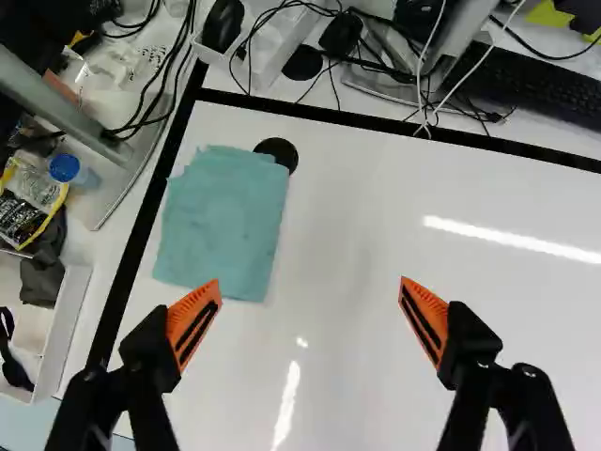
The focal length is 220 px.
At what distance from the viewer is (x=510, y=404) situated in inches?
3.99

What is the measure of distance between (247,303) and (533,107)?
65.7cm

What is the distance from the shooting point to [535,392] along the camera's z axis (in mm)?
89

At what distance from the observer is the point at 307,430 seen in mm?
332

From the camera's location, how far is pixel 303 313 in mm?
364

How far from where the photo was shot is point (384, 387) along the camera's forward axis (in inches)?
13.49

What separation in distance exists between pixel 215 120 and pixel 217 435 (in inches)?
20.88

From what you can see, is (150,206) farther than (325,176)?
Yes

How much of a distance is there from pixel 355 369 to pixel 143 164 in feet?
1.825

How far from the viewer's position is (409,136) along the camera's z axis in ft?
1.389

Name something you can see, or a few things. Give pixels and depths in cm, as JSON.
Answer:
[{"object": "black disc", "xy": [280, 150], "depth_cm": 41.9}, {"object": "towel", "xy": [226, 220], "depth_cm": 37.9}]

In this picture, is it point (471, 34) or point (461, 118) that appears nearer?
point (471, 34)

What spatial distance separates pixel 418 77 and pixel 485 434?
57.5cm

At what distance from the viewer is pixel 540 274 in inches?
14.64

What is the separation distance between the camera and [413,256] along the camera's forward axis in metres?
0.381

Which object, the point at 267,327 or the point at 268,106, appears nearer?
the point at 267,327

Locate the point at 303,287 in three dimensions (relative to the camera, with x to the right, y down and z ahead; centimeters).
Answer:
(-0.7, 8.8, 37.2)

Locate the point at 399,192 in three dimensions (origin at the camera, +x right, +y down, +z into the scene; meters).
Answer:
(0.165, -0.076, 0.402)
